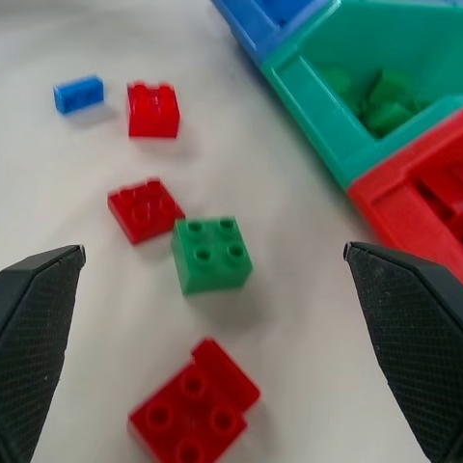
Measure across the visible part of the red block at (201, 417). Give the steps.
Real size ≈ 3.0 cm
Opposite edges: (167, 383), (230, 445)
Apparent size = √((230 − 167)² + (445 − 383)²) = 88 px
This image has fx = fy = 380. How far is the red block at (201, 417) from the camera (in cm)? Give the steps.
Distance = focal length × real size ÷ apparent size = 380 × 3.0 ÷ 88 = 13.0 cm
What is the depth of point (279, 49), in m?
0.265
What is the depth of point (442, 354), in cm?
6.6
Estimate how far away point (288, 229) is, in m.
0.217
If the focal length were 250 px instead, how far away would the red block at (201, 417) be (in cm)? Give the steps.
Distance = focal length × real size ÷ apparent size = 250 × 3.0 ÷ 88 = 8.5 cm
